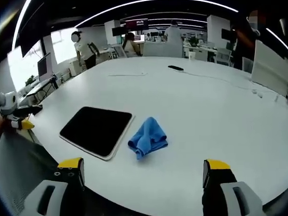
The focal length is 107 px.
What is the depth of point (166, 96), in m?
0.384
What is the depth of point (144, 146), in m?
0.207
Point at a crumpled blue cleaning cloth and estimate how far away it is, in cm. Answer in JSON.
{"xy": [147, 137], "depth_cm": 22.8}
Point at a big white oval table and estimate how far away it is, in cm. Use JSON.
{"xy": [213, 116], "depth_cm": 27.2}
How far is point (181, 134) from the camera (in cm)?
24.5
